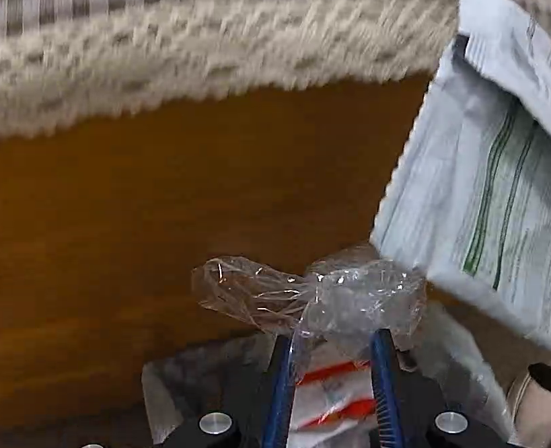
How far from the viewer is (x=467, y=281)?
0.090 metres

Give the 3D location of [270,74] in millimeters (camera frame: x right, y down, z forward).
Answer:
(-3, -55, 146)

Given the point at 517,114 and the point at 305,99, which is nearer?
the point at 517,114

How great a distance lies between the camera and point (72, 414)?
0.355 metres

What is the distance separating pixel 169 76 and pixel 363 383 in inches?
10.48

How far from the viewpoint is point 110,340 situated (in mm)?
261

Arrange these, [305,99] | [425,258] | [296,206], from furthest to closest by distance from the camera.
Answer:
1. [296,206]
2. [305,99]
3. [425,258]

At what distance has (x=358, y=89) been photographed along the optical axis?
0.167m

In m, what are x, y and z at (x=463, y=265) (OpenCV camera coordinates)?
(0.044, 0.010, 0.090)

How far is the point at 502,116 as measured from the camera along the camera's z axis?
9.9cm

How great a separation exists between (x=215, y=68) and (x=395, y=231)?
0.090 m

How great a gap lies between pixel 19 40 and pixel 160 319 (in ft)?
0.637

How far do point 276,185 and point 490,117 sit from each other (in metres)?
0.116

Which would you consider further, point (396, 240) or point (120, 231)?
point (120, 231)

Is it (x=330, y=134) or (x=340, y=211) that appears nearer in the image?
(x=330, y=134)

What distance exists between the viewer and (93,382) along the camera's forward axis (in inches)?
12.02

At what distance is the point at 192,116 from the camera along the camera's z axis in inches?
5.98

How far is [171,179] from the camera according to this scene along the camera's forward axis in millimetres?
173

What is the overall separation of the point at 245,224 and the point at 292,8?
11.1 cm

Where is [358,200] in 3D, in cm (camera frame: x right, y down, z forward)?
(4.7, -1.4, 23.1)

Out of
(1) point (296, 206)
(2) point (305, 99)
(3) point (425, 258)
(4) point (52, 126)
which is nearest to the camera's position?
(3) point (425, 258)

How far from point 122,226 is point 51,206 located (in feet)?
0.119

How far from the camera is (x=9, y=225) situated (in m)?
0.156
